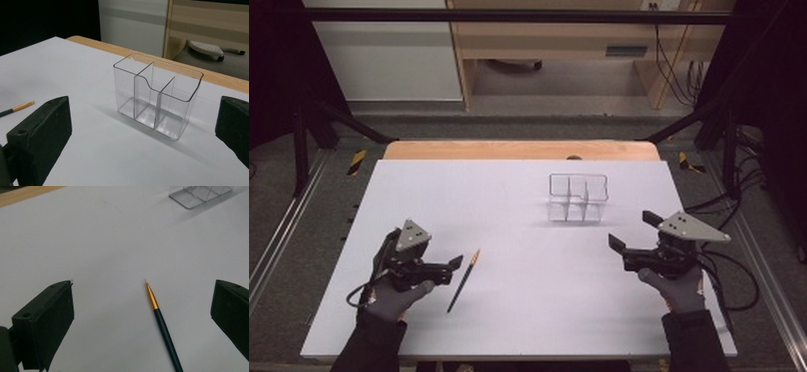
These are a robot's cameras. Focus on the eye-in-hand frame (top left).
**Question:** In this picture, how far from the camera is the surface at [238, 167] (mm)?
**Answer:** 231 mm

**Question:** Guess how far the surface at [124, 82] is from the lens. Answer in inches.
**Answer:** 10.7 in

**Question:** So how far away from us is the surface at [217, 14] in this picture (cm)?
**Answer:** 119.1 cm

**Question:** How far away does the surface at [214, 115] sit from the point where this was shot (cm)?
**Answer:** 31.4 cm

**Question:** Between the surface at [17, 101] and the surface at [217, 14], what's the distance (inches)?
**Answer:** 53.3 in

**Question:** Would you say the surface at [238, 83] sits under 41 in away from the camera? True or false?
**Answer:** true

